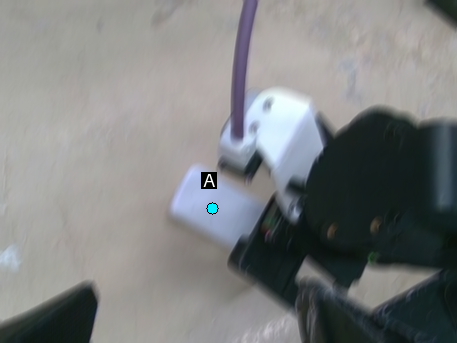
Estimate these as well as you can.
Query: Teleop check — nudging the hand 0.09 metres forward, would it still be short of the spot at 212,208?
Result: yes
